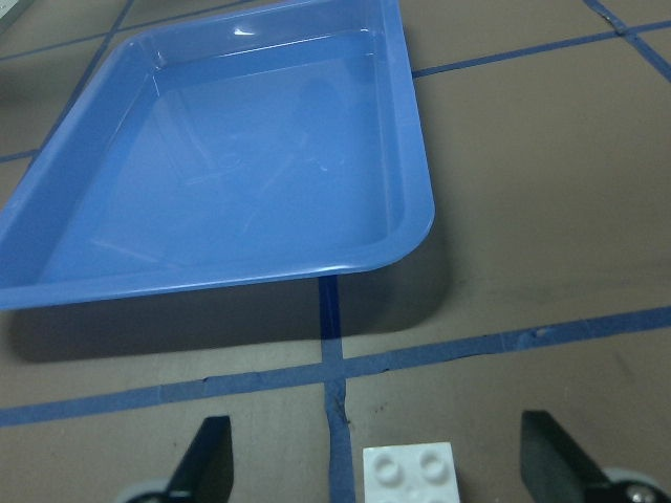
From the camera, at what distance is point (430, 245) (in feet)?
0.856

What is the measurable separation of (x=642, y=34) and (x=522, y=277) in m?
0.253

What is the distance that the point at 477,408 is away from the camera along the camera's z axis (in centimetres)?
19.9

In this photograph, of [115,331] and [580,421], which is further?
[115,331]

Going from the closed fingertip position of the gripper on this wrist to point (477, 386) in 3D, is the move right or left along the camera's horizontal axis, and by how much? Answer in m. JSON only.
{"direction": "right", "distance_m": 0.047}

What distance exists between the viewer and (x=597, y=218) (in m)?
0.252

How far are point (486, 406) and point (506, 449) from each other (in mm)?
18

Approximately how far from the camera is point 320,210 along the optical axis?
297 mm

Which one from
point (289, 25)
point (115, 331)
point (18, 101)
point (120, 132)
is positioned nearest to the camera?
point (115, 331)

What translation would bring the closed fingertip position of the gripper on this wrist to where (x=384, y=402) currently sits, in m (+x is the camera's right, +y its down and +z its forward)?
(0.008, 0.007, 0.048)

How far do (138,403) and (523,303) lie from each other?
0.613ft

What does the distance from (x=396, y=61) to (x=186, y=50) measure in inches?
9.19

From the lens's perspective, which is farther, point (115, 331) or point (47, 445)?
point (115, 331)

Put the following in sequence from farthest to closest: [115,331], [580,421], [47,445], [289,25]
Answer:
1. [289,25]
2. [115,331]
3. [47,445]
4. [580,421]

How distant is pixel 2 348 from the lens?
270 mm

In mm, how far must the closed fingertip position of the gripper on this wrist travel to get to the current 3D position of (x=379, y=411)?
47

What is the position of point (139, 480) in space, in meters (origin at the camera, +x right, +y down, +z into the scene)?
(-0.084, 0.097, 0.206)

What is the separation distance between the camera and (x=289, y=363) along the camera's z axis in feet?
0.752

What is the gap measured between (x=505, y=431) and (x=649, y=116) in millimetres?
224

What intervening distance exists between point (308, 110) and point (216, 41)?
15.6cm

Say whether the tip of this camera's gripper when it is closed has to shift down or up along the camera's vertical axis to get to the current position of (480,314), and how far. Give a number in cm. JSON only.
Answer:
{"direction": "up", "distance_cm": 2.8}

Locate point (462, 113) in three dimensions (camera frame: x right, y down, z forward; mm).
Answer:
(86, -95, 336)

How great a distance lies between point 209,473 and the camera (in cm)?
12.1

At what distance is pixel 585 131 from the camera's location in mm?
299

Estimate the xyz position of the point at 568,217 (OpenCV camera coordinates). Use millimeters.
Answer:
(121, -18, 256)

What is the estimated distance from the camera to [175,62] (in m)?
0.475

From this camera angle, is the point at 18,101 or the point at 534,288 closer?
the point at 534,288
